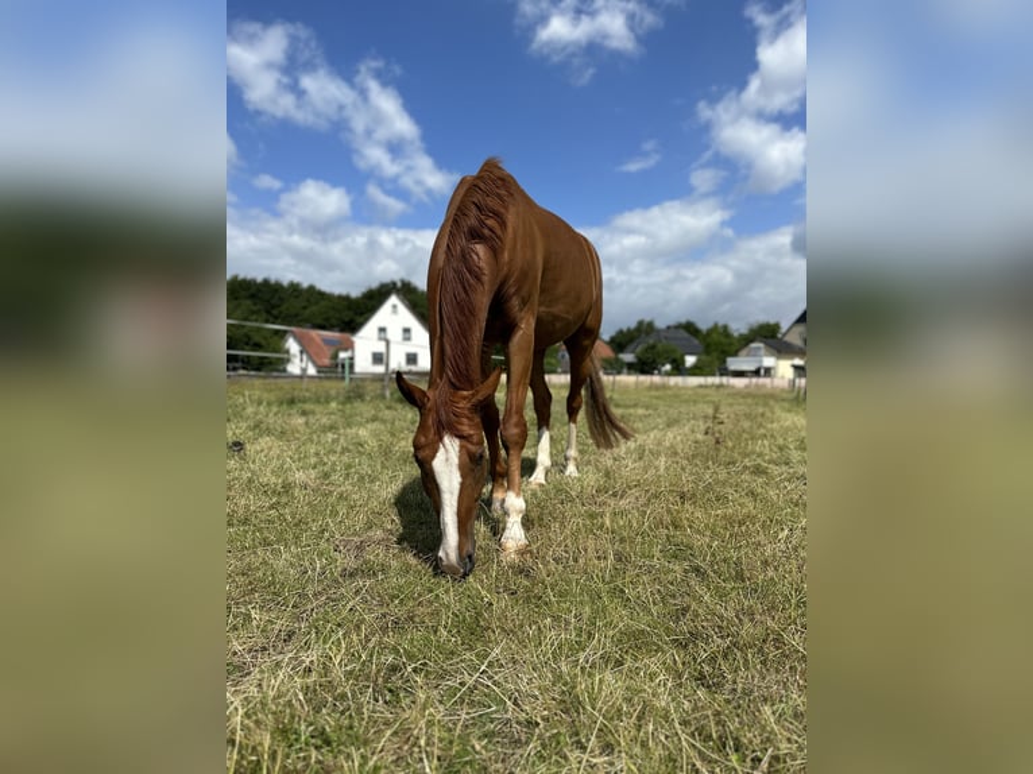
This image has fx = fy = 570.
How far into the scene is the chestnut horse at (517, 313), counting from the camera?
243.4 cm
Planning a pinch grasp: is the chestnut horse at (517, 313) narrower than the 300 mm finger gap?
nope
